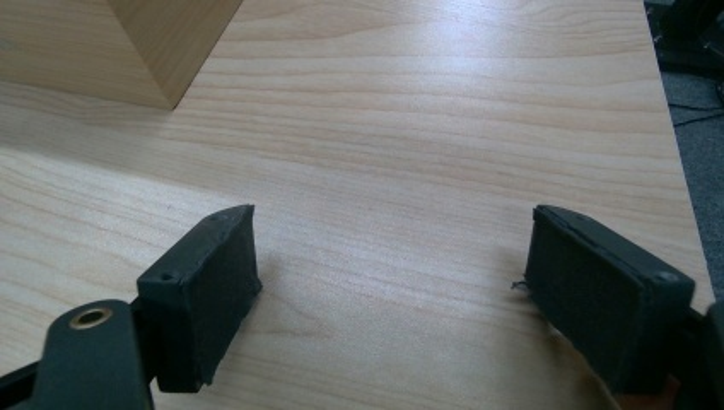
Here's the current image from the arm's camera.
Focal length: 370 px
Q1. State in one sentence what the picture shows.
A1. The picture shows an open black gripper above a light wood-grain table, with part of a wooden object in the upper left corner.

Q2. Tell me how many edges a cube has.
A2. A cube has 12 edges.

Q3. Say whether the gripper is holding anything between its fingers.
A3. No, the gripper's fingers are open with nothing between them.

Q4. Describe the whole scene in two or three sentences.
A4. Two dark gripper fingers reach in from the lower left and lower right over a pale wooden tabletop, with nothing between them. A wooden object with a sharp corner stands at the upper left. Past the table's right edge, a grey floor and some dark cables can be seen.

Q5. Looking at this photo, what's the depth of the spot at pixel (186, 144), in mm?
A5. 127

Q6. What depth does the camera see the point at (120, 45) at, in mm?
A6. 112

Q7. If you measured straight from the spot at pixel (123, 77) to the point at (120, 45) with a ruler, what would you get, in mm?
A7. 16

